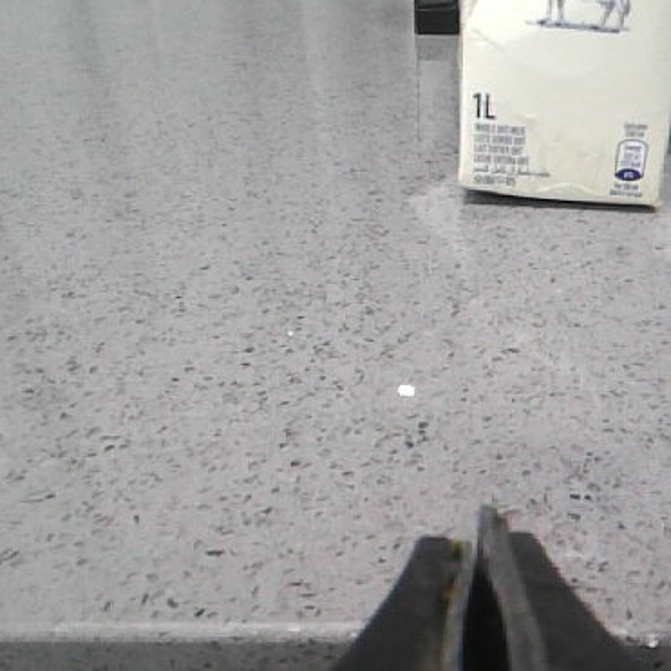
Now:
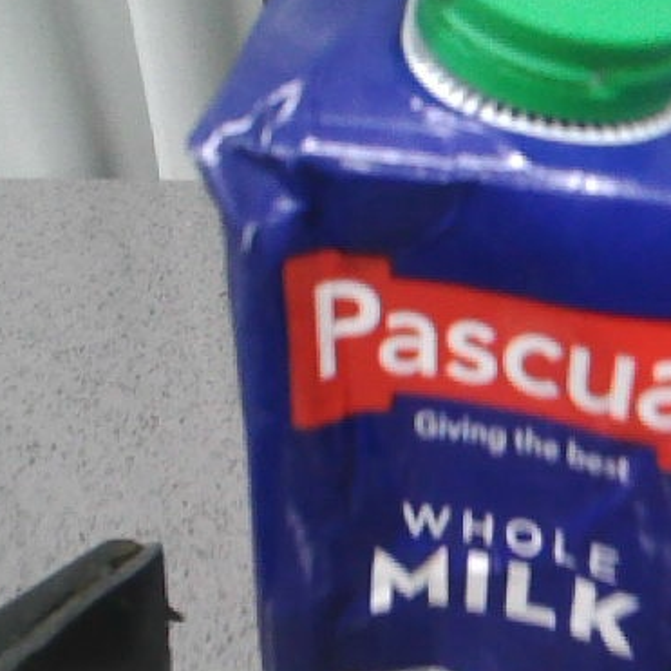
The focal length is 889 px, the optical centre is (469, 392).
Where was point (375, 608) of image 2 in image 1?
out of view
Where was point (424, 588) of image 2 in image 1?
out of view
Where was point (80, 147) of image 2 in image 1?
out of view
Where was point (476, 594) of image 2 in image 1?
out of view
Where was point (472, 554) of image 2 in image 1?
out of view
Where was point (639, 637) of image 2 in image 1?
out of view
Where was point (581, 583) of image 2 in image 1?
out of view
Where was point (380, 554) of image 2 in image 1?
out of view
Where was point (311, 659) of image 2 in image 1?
out of view
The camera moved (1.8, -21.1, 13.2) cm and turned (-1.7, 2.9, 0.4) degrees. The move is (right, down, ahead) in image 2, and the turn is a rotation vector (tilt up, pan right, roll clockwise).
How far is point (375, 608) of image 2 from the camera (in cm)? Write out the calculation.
Same point in image 1: out of view, so can't triangulate
Depth by eye ≈ 11.9 cm
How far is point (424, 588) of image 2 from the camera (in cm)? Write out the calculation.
Same point in image 1: out of view, so can't triangulate
Depth by eye ≈ 11.7 cm
